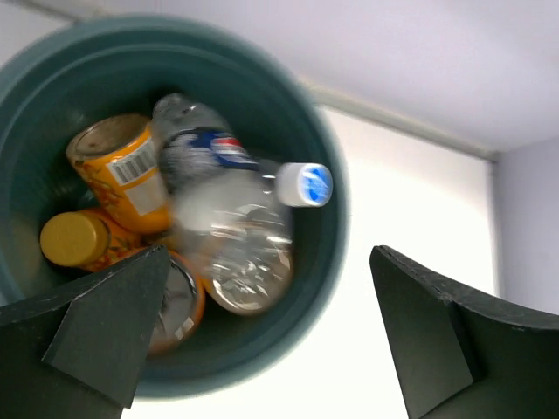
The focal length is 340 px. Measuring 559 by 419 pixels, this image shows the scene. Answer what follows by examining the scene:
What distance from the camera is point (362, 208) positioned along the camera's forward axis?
23.18 inches

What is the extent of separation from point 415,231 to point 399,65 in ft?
0.98

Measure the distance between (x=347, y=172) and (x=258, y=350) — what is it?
41.4 cm

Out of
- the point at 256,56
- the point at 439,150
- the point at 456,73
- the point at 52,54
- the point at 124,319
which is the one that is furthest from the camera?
the point at 439,150

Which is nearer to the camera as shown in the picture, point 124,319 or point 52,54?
point 124,319

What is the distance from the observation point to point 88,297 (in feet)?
0.30

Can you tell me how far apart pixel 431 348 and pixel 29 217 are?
0.772ft

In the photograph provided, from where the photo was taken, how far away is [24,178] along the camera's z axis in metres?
0.20

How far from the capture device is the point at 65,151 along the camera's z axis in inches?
9.05

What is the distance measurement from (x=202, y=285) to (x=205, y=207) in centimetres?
5.4

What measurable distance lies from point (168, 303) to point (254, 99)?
15.5 cm

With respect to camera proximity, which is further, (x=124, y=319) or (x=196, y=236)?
(x=196, y=236)

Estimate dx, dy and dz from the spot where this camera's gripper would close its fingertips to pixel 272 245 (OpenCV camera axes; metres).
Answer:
(-0.001, 0.007, 0.103)

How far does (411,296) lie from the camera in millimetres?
105

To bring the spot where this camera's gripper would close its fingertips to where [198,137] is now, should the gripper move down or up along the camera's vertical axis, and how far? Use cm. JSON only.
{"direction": "up", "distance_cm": 7.1}

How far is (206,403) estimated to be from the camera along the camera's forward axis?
0.42m

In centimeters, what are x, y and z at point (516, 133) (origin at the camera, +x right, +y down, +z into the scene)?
(49.9, -17.1, 71.9)

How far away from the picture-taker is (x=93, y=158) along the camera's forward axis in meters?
0.22

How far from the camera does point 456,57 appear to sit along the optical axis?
49.5 cm

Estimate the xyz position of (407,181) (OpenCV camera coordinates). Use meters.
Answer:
(0.240, -0.064, 0.653)

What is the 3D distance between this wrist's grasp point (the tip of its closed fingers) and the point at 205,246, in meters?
0.10

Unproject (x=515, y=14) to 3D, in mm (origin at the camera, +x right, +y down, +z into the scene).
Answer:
(287, -245, 415)

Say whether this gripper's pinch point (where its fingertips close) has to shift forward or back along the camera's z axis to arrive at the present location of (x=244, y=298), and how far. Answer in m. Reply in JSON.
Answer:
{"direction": "forward", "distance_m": 0.090}

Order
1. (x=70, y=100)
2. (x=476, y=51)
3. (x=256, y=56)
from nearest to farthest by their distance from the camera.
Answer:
(x=70, y=100) < (x=256, y=56) < (x=476, y=51)

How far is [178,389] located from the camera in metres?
0.19

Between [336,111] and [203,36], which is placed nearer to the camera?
[203,36]

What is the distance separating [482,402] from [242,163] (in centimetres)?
20.6
